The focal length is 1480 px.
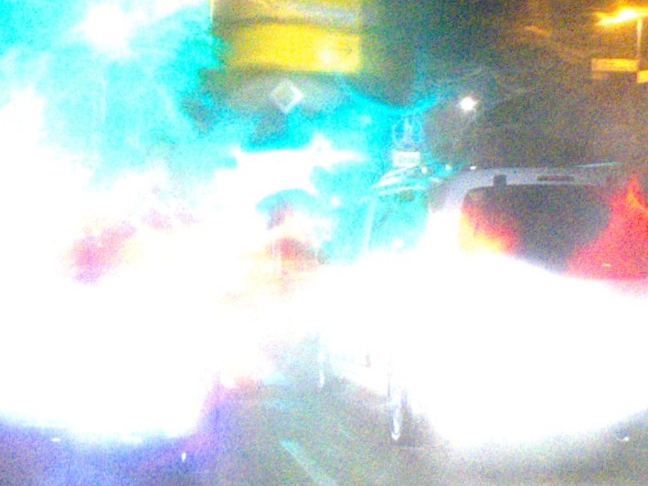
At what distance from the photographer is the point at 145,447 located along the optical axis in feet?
25.7

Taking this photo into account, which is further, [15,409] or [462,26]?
[462,26]

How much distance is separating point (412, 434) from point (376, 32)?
2064cm

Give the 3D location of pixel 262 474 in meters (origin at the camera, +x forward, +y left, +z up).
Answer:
(8.37, 0.35, -1.24)

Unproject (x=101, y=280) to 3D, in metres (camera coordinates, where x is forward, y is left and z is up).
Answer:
(7.84, 1.19, -0.19)

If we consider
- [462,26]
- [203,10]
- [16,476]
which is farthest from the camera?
[203,10]

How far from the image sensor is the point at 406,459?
9.03m

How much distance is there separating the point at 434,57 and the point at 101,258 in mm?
21782

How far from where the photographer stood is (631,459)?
30.0ft

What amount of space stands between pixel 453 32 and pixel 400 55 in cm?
406

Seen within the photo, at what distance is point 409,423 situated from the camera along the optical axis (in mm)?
9773

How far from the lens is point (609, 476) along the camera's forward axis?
30.2ft

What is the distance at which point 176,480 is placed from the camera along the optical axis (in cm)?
790

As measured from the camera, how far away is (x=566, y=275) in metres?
9.16

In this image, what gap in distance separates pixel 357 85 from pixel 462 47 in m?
4.53

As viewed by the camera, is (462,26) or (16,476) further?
(462,26)

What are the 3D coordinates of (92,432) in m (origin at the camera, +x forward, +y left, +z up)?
(7.80, 1.23, -0.96)

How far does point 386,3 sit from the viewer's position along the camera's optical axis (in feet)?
95.2

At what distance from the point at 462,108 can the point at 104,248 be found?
21.8m

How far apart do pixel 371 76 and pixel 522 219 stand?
24251 mm

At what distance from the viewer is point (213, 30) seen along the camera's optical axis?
32527mm

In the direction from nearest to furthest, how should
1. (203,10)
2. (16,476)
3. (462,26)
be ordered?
(16,476) < (462,26) < (203,10)
